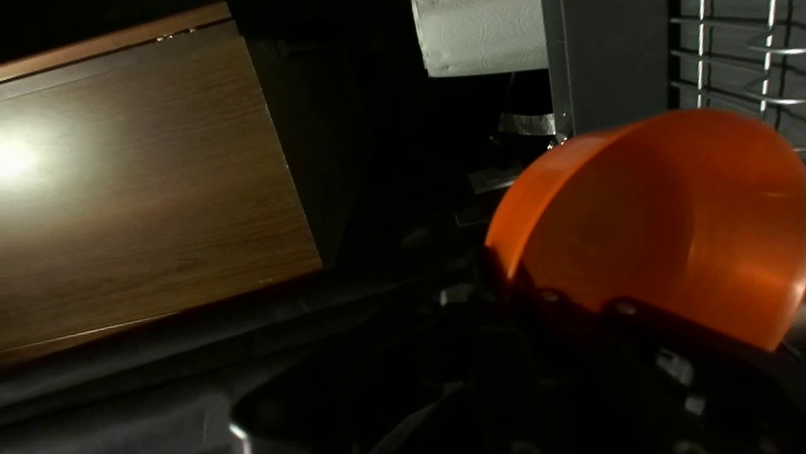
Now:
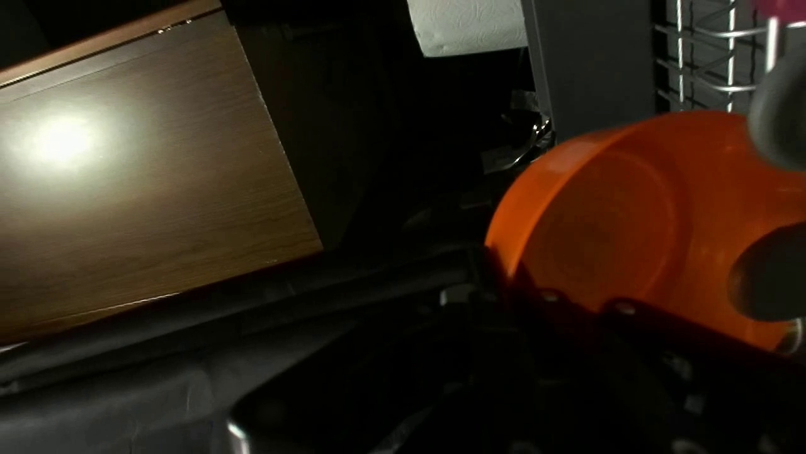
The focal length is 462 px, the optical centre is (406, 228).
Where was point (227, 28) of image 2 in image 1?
[235, 38]
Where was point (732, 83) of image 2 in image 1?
[765, 95]
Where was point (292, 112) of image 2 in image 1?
[291, 127]
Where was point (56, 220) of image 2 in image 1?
[23, 238]
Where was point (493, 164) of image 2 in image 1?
[482, 185]
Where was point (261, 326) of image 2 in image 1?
[277, 346]
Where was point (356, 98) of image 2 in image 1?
[339, 119]
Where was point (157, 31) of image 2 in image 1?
[157, 39]
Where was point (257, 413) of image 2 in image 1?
on the gripper
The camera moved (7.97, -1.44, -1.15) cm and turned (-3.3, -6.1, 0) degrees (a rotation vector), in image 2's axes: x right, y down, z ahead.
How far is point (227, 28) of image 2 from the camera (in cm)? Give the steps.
Same point in image 1: (235, 38)
Lens distortion: small
Without the rotation = (235, 38) rotated by (3.3, 6.1, 0) degrees = (285, 13)
Parallax in x = 285 - 227 = 58 px
Pixels from centre = 285 - 406 = -121 px
Depth = (focal length · move right - pixels from centre · move ahead) / parallax = (462 · 7.97 - (-121) · (-1.15)) / 58 = (3682.14 - 139.15) / 58 = 3542.99 / 58 = 61.1 cm
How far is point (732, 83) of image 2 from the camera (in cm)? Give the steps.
Same point in image 1: (765, 95)
Lens distortion: small
Without the rotation = (765, 95) rotated by (3.3, 6.1, 0) degrees = (860, 51)
Parallax in x = 860 - 732 = 128 px
Pixels from centre = 860 - 406 = 454 px
Depth = (focal length · move right - pixels from centre · move ahead) / parallax = (462 · 7.97 - 454 · (-1.15)) / 128 = (3682.14 - (-522.1)) / 128 = 4204.24 / 128 = 32.8 cm
